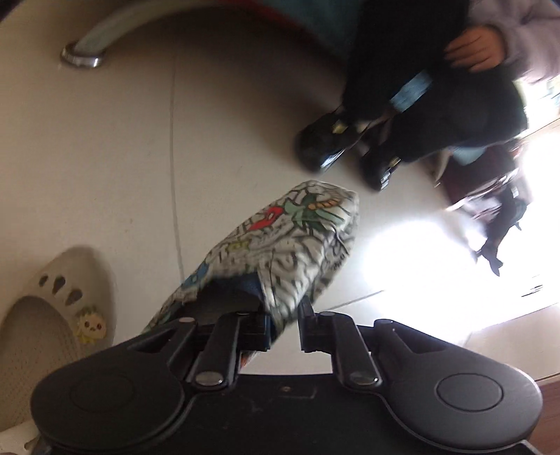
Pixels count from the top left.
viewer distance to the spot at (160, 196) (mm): 269
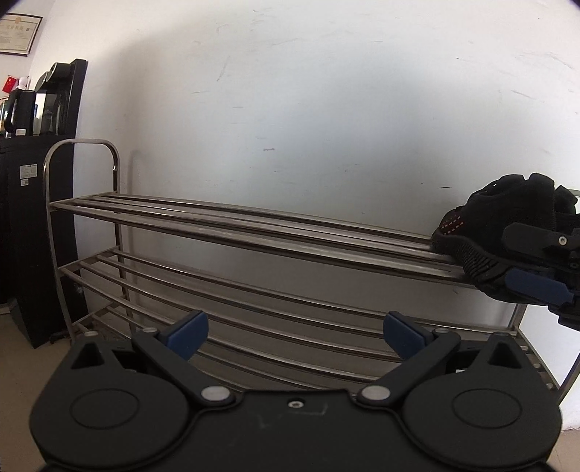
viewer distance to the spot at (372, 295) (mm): 518
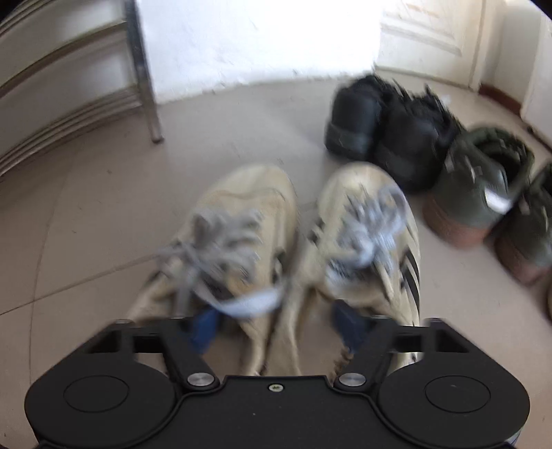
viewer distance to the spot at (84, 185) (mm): 282
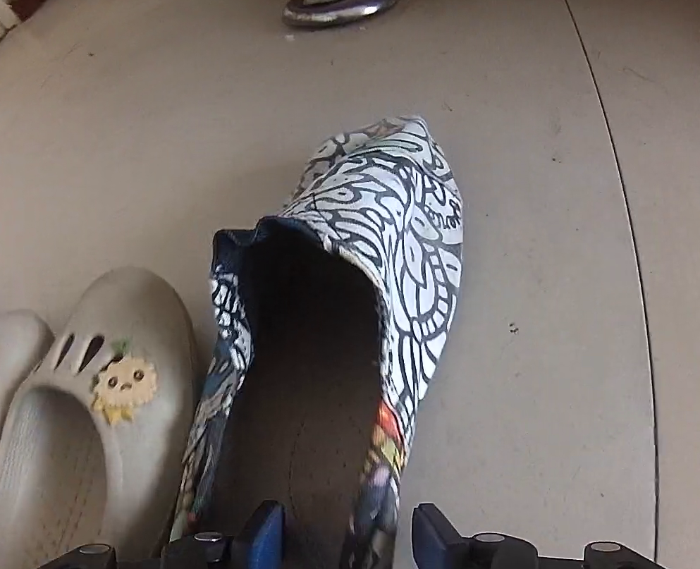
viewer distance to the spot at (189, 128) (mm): 331
